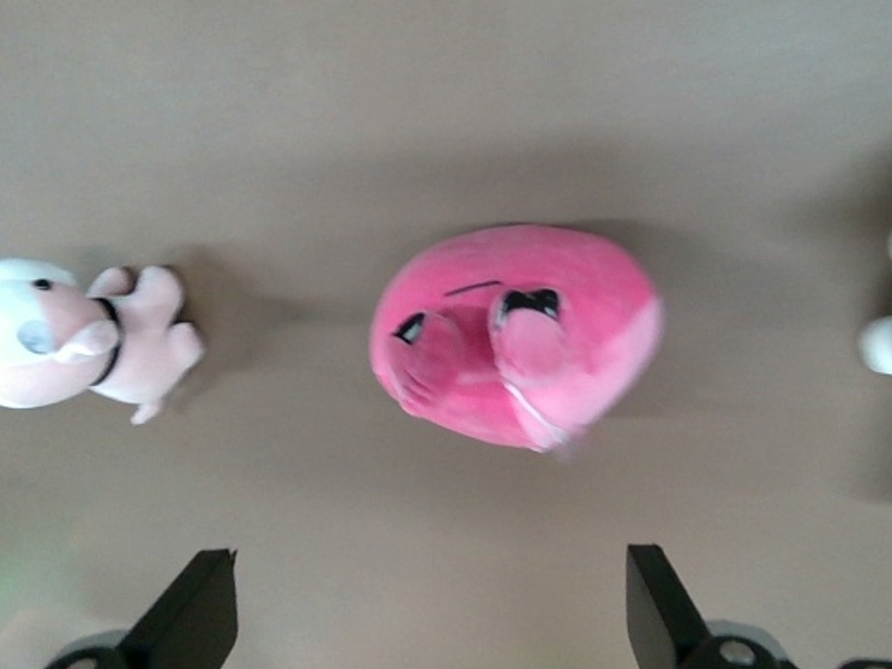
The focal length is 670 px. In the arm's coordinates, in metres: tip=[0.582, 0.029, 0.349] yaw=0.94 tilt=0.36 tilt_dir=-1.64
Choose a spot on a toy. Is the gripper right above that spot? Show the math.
Toy: at (31, 340)
Spot straight below the gripper: (560, 329)
Gap right in the image ≈ -0.372 m
Gap up in the image ≈ -0.043 m
Image right, in the arm's axes = (cos(yaw), sin(yaw)) = (cos(0.94), sin(0.94)) = (0.590, 0.808)
Image up, in the arm's axes = (-sin(yaw), cos(yaw)) = (-0.808, 0.590)
Move = gap right × image right + gap up × image up = -0.372 × (0.590, 0.808) + (-0.043) × (-0.808, 0.590) = (-0.185, -0.326) m
New position = tip + move = (0.582, 0.029) + (-0.185, -0.326) = (0.397, -0.297) m
Distance to move = √((-0.185)² + (-0.326)²) = 0.375 m
Lined up (within 0.02 m)? 0.375 ≥ 0.02, so no
